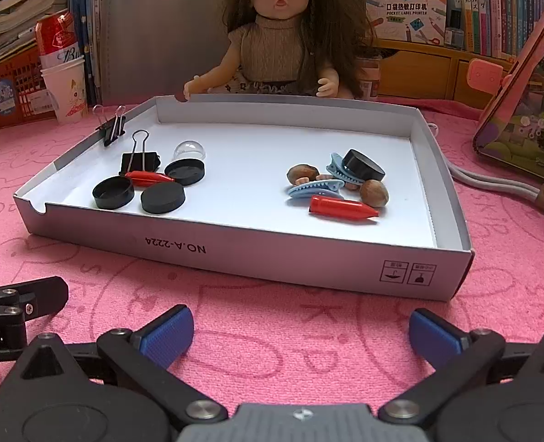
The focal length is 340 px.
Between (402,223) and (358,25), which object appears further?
(358,25)

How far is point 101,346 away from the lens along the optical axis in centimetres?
7.7

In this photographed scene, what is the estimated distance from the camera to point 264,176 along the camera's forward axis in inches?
10.70

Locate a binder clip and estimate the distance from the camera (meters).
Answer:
(140,161), 0.275 meters

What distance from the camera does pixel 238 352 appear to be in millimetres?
146

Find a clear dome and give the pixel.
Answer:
(189, 150)

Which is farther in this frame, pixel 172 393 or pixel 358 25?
pixel 358 25

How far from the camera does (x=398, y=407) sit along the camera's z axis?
54 millimetres

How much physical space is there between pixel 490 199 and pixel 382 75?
26.8 cm

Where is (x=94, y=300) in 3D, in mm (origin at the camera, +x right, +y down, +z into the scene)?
(-101, 44, 171)

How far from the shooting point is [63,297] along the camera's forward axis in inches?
6.41

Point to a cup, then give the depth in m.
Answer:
(66, 90), 0.433 m

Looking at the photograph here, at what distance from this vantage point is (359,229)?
8.39 inches

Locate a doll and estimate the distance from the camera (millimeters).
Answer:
(283, 26), 353 millimeters

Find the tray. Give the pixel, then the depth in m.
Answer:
(262, 254), 0.168 m

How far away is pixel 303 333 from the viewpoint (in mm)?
153

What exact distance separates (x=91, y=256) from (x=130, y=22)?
0.434 m

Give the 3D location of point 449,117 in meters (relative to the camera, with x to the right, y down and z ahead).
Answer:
(0.241, -0.145, 0.407)

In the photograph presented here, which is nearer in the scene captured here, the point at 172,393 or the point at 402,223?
the point at 172,393

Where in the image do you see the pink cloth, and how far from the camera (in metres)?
[514,327], 0.141 metres

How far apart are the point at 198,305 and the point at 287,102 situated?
250 millimetres

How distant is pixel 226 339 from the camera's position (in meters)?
0.153

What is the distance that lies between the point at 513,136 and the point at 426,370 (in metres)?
0.261
